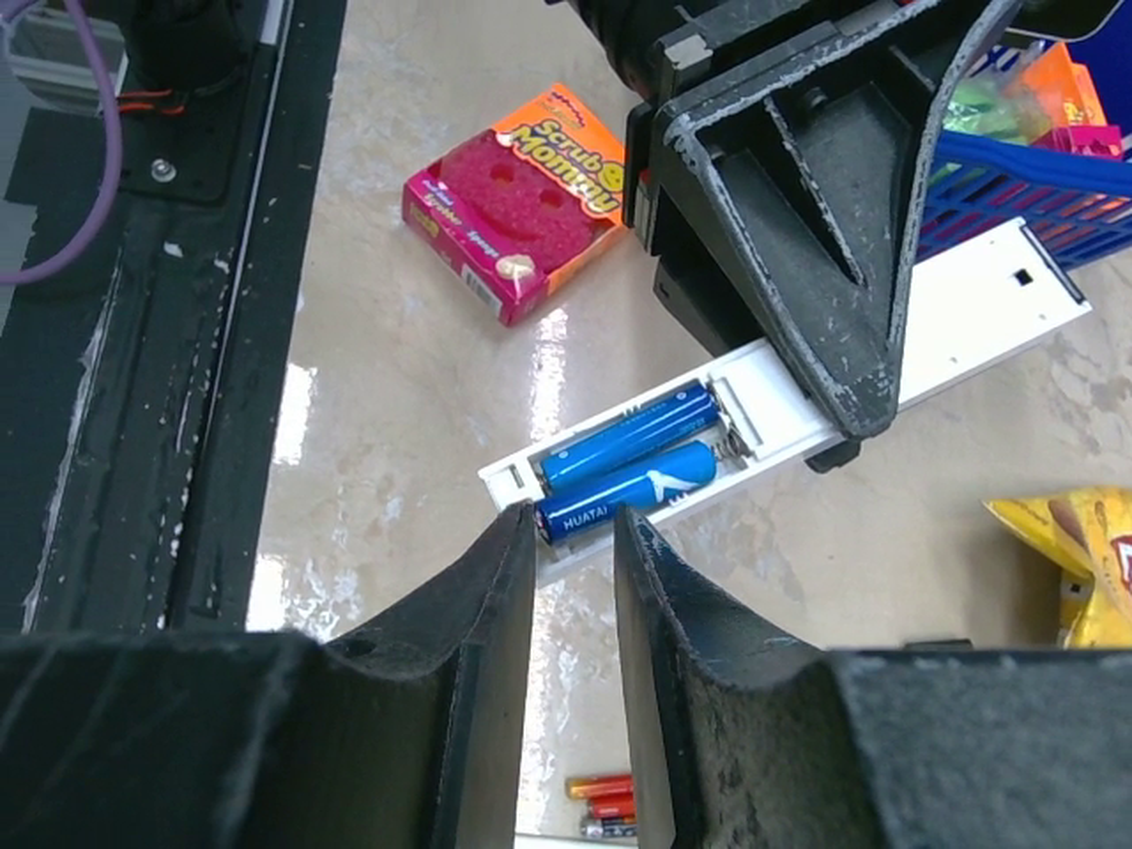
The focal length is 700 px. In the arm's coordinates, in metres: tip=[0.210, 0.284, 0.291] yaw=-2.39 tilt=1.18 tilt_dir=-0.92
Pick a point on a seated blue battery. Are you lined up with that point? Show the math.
Seated blue battery: pixel (690, 411)
Going straight down, the gripper lands at: (569, 522)
Gap right in the image ≈ 0.027 m
Gap up in the image ≈ 0.026 m
Image right, in the arm's axes = (cos(yaw), sin(yaw)) = (cos(-2.39), sin(-2.39)) = (-0.731, -0.683)
Image up, in the arm's axes = (-sin(yaw), cos(yaw)) = (0.683, -0.731)
Move = gap right × image right + gap up × image up = 0.027 × (-0.731, -0.683) + 0.026 × (0.683, -0.731) = (-0.002, -0.037) m
New position = tip + move = (0.210, 0.284) + (-0.002, -0.037) = (0.208, 0.247) m
Distance to move = √((-0.002)² + (-0.037)²) = 0.037 m
Lined up (within 0.02 m)? 0.037 ≥ 0.02, so no
